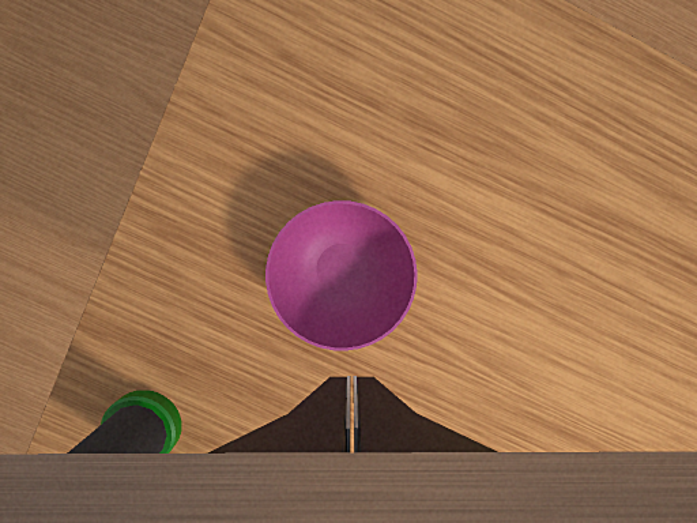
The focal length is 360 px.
vertical distance from gripper axis to the surface at column 400, row 147 (tool frame)?
Around 13.3 centimetres up, I think.

what correction lines the end effector up with the surface at column 496, row 209? horizontal and vertical
16.9 centimetres to the right and 6.4 centimetres up to line up with the surface at column 496, row 209.

from the fingertips, is the bowl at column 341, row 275 under 50 centimetres away
Yes

what's the in-plane offset to the surface at column 313, row 105 from the tool tip's line
Shift 4.2 centimetres to the left and 17.9 centimetres up.

Work out how far left or right the surface at column 400, row 147 is from the claw.
Roughly 5.7 centimetres to the right.

